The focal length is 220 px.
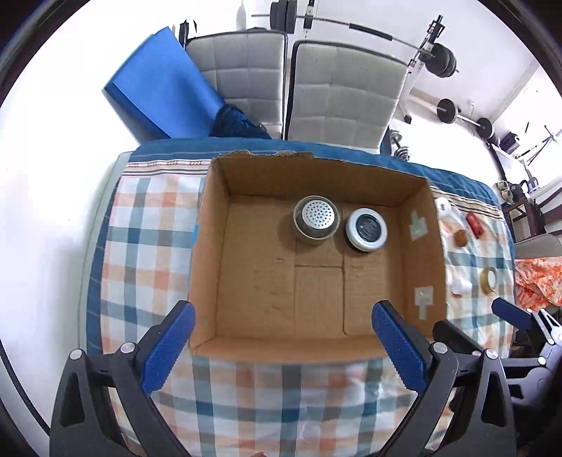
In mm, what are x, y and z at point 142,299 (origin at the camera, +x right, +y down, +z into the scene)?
(-240, 106, 303)

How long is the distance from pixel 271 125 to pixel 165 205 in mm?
628

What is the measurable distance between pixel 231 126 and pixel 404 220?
0.655 m

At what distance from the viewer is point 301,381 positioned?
0.281 meters

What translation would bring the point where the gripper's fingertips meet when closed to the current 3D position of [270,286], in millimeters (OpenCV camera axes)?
(-17, 39, 192)

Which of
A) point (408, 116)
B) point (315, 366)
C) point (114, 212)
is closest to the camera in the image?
point (315, 366)

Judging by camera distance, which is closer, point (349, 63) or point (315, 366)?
point (315, 366)

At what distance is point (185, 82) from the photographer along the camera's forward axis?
0.500 m

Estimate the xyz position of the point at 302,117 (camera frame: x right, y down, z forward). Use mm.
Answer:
(74, -431, 680)

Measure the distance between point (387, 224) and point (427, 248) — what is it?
98mm

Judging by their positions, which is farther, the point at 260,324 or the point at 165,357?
the point at 260,324

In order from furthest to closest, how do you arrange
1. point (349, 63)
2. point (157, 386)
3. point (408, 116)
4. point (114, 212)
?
point (408, 116) > point (349, 63) > point (114, 212) > point (157, 386)

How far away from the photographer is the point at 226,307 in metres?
0.308

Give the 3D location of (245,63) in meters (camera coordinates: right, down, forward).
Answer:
(-0.129, -0.609, 0.562)

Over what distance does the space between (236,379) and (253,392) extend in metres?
0.034

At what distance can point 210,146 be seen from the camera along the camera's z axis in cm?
39.2

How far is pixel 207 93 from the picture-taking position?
60.5 cm

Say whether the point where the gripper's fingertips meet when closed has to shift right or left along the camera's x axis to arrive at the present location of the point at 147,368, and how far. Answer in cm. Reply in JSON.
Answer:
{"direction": "left", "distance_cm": 5.0}

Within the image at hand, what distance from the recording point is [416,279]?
11.80 inches

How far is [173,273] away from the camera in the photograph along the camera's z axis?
319 mm

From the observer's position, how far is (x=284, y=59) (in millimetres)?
541

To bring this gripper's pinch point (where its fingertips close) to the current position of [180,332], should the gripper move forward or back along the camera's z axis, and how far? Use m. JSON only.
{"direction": "back", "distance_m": 0.040}

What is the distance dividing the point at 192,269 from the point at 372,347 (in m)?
0.242

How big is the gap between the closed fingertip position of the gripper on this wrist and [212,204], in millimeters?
191

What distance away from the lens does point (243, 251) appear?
33.5cm

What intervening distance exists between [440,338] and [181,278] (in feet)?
1.133

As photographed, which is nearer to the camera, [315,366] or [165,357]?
[165,357]
